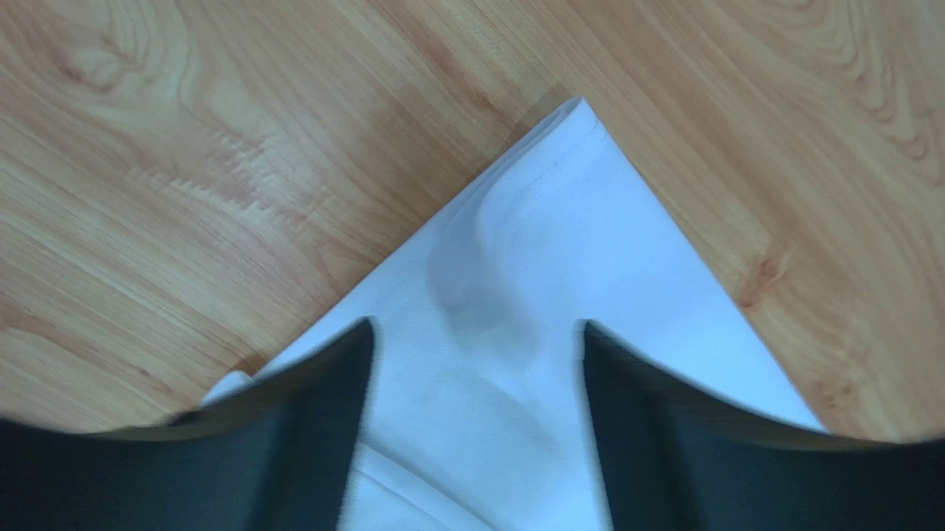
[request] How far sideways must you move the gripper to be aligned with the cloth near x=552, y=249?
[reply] right: 1.2in
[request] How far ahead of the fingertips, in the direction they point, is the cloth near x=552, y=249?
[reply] 2.0in
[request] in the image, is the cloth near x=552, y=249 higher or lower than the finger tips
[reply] higher
